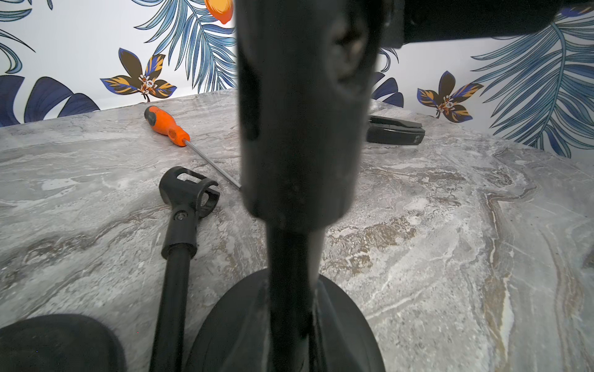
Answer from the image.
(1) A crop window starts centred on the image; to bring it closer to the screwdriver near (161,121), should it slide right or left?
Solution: left
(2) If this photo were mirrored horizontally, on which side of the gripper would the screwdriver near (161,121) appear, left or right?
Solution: right
